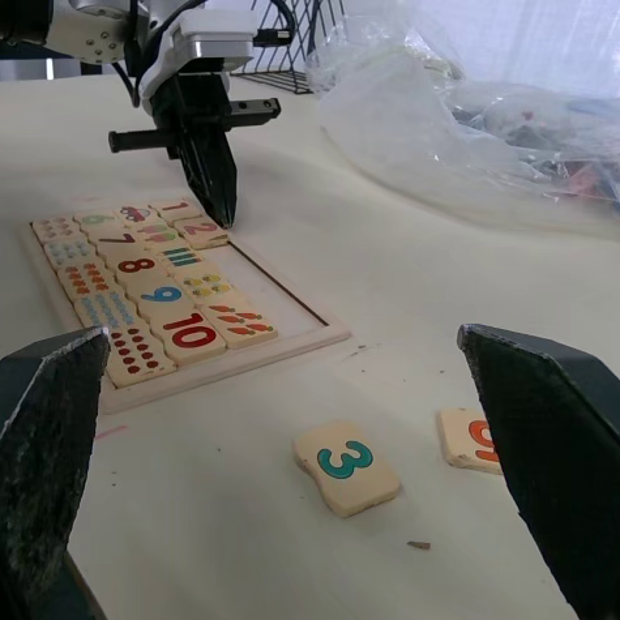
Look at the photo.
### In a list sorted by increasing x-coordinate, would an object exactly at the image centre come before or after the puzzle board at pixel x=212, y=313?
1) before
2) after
2

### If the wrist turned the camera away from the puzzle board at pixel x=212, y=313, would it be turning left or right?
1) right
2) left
1

